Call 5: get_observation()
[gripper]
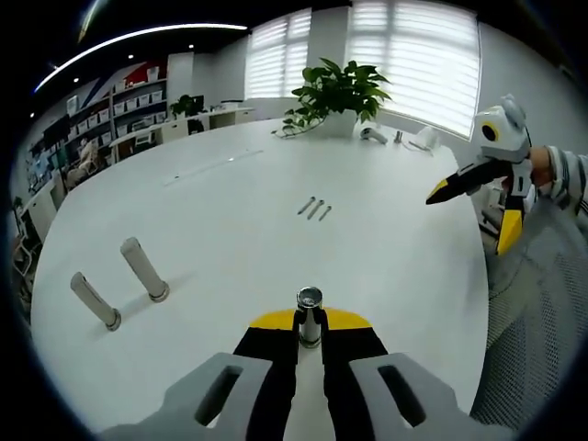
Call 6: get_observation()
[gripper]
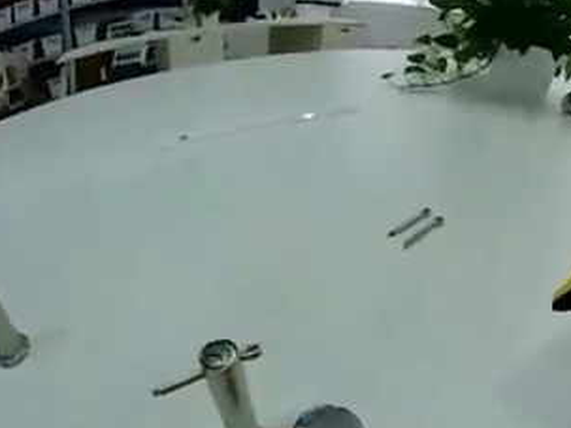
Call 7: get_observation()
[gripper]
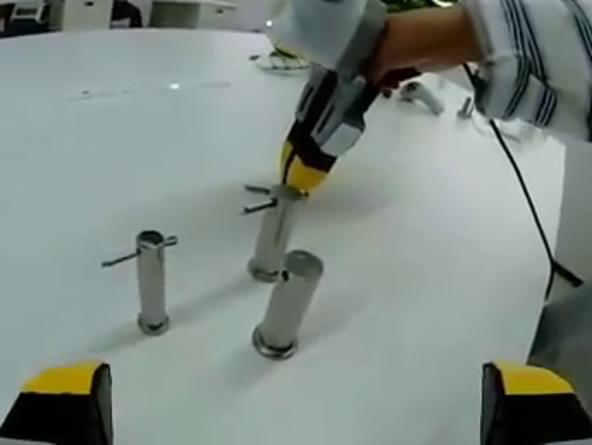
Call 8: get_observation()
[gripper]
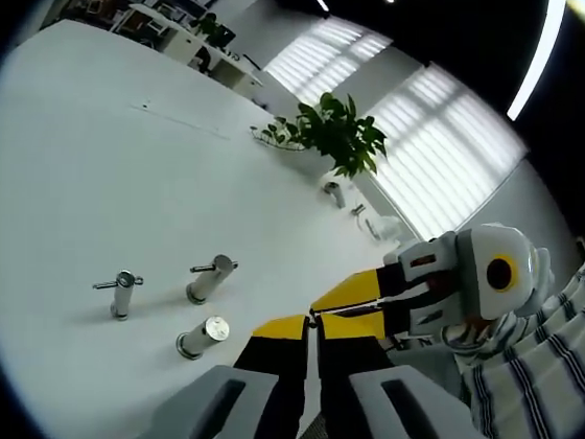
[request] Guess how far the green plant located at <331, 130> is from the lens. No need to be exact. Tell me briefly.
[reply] Estimated at 769 mm.
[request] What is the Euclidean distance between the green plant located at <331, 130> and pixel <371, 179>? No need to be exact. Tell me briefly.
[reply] I get 1704 mm.
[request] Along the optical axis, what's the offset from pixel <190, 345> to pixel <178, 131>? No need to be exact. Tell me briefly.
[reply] About 238 mm.
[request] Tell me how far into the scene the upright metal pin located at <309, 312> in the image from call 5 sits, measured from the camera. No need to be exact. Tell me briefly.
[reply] Approximately 101 mm.
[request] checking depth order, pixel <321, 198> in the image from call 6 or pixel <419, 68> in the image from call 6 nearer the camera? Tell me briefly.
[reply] The nearer one is pixel <321, 198> in the image from call 6.
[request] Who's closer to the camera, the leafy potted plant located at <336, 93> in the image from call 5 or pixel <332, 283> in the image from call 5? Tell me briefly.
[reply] That would be pixel <332, 283> in the image from call 5.
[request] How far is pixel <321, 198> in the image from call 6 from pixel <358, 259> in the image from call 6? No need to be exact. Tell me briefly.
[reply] Around 87 mm, point to point.
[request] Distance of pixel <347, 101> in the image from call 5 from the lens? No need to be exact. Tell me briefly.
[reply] Looks like 640 mm.
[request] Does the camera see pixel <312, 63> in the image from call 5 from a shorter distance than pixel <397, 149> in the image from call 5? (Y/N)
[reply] N
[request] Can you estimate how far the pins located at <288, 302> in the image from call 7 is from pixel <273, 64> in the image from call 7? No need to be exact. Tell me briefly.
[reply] My estimate is 741 mm.
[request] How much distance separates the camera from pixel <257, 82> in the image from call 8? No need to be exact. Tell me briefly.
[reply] Roughly 2758 mm.
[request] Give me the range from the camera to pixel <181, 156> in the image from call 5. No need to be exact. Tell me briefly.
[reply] I'd estimate 491 mm.
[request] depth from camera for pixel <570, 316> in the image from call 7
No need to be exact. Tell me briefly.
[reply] Around 260 mm.
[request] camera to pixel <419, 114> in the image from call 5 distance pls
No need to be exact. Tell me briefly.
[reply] It's 1693 mm away.
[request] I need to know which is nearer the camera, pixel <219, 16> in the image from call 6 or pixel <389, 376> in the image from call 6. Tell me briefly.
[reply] Pixel <389, 376> in the image from call 6.
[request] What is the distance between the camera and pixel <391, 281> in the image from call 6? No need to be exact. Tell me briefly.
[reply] It's roughly 242 mm from the lens.
